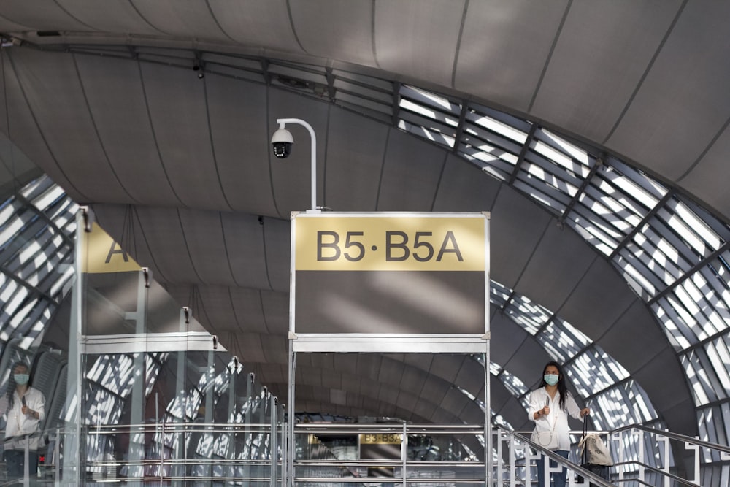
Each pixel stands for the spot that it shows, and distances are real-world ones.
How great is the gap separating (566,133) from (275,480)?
12801 mm

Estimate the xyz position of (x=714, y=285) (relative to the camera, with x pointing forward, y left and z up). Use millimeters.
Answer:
(27094, -10084, -1201)

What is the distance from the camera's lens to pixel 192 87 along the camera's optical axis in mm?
31188

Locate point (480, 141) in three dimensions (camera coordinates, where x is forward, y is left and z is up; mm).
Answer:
(28703, -3539, 3126)

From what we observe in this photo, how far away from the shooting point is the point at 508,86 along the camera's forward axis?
20875mm

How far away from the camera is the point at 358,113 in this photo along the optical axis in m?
31.1

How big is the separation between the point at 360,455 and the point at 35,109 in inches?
1748

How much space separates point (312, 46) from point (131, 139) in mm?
13922

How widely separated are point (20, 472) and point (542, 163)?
976 inches

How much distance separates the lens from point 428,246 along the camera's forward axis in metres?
11.0

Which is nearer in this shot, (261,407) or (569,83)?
(261,407)

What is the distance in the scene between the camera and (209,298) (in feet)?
182

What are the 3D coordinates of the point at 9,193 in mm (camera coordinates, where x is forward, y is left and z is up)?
(4379, 1660, 235)

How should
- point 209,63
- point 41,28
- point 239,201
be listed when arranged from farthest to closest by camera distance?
point 239,201 > point 209,63 > point 41,28

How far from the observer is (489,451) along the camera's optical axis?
1099 centimetres

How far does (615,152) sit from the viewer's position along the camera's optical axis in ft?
70.8

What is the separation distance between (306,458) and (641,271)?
15.3 metres

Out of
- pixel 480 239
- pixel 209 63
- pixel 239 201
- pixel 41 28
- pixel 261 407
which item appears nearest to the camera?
pixel 480 239

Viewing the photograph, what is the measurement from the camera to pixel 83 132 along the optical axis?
34.0 meters

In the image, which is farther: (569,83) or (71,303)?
(569,83)

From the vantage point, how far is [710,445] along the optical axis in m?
8.30

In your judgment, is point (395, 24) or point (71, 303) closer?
point (71, 303)

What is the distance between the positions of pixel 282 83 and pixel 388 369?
1522 inches
